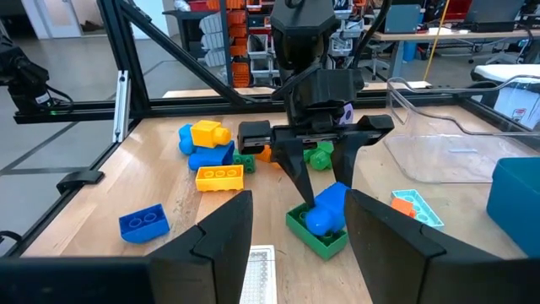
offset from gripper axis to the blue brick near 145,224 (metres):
0.153 left, 0.127 down
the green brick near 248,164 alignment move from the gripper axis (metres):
0.046 left, 0.102 down
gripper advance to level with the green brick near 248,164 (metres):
0.281
